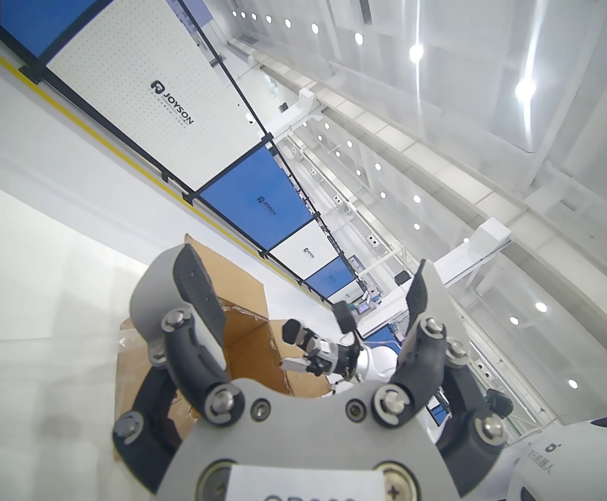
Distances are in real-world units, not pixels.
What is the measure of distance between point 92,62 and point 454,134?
9.355 metres

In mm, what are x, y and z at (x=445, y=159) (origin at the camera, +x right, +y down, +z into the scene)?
(5032, -3362, 8202)

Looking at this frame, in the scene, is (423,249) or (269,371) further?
(423,249)

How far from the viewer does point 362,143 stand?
9.595 meters

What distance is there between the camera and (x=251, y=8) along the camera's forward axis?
9.058 meters

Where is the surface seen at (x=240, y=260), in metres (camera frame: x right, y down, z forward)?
(-0.874, 0.122, 2.905)

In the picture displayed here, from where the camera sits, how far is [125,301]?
1.560 ft

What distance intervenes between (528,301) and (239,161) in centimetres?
978.7

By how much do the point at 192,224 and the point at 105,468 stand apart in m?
2.317

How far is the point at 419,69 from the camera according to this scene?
706.7 cm

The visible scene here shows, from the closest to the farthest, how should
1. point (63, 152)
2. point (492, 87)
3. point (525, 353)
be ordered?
point (63, 152), point (492, 87), point (525, 353)

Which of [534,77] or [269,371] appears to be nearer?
[269,371]

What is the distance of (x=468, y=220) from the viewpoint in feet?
25.916

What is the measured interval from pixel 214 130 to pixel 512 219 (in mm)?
8339

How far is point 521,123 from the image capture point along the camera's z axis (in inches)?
224.18

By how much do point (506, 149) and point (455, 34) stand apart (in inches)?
139.32

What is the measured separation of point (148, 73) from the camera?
1649 millimetres

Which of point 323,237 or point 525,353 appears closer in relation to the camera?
point 323,237

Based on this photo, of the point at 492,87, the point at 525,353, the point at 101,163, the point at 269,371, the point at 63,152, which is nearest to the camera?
the point at 269,371

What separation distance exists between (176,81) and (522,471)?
2674mm

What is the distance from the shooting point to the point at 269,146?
2511 millimetres

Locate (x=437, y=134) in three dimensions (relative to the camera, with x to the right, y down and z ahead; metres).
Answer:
(4.685, -4.247, 8.083)

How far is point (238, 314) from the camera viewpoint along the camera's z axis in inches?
22.14
